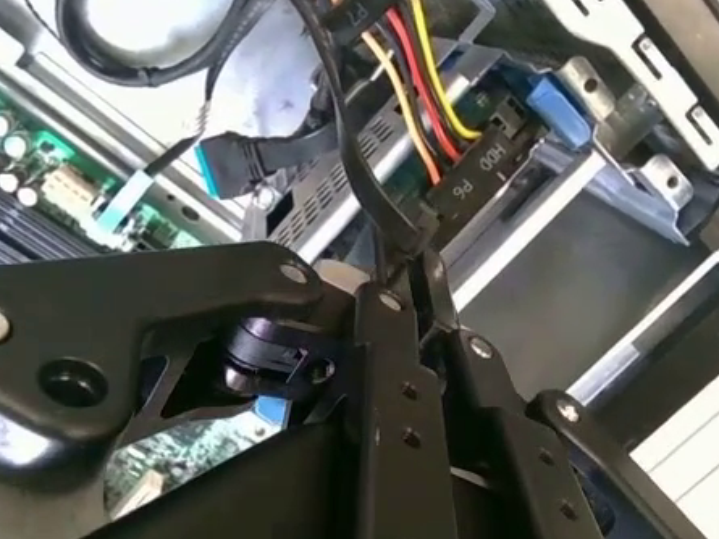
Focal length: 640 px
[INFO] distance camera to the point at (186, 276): 0.096 m
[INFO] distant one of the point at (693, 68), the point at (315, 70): the point at (315, 70)
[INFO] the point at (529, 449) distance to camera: 0.091 m
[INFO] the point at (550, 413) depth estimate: 0.113 m
